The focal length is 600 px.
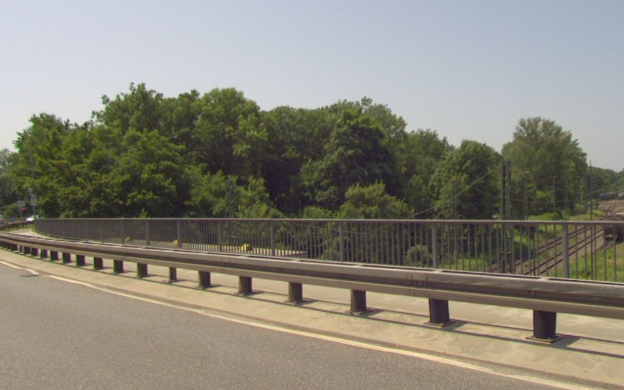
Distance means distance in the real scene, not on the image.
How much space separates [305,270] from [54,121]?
7587 cm

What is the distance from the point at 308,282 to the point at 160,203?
48.0 meters

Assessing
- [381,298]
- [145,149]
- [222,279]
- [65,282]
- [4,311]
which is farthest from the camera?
[145,149]

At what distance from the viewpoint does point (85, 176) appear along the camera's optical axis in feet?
170

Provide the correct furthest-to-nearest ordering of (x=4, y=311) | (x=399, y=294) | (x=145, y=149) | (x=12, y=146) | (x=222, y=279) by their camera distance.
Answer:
(x=12, y=146)
(x=145, y=149)
(x=222, y=279)
(x=4, y=311)
(x=399, y=294)

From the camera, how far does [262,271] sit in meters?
9.11

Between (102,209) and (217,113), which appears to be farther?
(217,113)

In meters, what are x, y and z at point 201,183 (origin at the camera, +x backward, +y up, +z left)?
(-66.41, 1.25, 12.07)

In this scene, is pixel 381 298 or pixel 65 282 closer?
pixel 381 298

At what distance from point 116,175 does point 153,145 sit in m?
8.90

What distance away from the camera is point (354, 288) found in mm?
7687

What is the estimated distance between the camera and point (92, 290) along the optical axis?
1246 cm

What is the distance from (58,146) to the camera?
60.9 m

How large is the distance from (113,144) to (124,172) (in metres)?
6.58

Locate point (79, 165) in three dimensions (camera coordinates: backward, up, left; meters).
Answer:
(-58.53, 2.71, 22.11)

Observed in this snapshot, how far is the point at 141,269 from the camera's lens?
1302 cm

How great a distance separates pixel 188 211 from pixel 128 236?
4091 cm

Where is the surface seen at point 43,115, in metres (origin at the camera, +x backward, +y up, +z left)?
(-76.61, 9.57, 33.39)

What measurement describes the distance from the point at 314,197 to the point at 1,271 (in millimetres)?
61985

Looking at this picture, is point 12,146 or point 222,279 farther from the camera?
point 12,146

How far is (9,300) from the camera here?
432 inches

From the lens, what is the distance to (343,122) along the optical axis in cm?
7981

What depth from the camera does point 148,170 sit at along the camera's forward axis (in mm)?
57172
